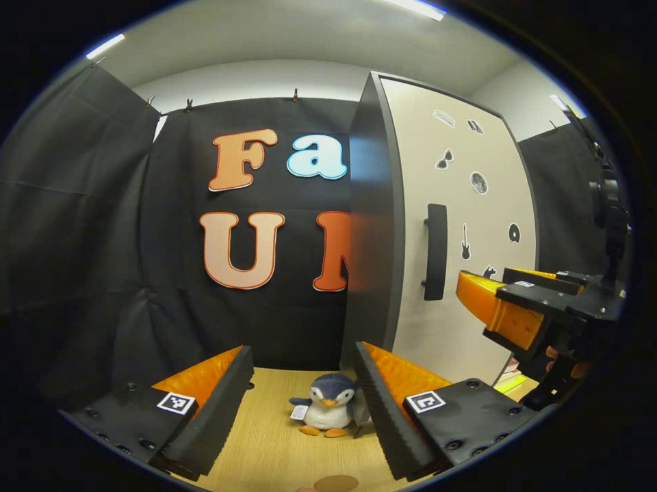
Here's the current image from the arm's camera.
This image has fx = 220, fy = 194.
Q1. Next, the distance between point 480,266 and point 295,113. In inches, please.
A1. My estimate is 37.3 inches.

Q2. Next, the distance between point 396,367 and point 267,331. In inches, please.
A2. My estimate is 28.6 inches.

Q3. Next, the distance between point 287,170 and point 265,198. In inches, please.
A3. My estimate is 6.0 inches.

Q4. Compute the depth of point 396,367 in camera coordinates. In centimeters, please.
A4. Roughly 10.7 centimeters from the viewpoint.

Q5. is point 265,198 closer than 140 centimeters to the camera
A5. yes

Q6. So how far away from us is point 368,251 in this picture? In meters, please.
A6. Roughly 0.449 meters from the viewpoint.

